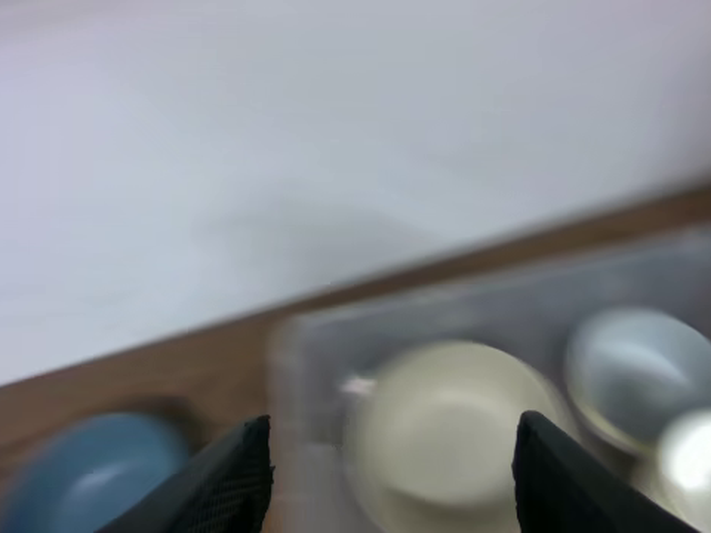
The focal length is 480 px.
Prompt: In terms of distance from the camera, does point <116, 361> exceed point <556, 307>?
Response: Yes.

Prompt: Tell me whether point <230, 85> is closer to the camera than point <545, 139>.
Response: Yes.

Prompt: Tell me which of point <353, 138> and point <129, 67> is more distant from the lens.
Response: Point <353, 138>.

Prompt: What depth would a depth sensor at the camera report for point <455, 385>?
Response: Roughly 0.420 meters.

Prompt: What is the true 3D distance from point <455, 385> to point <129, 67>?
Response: Roughly 0.358 meters.

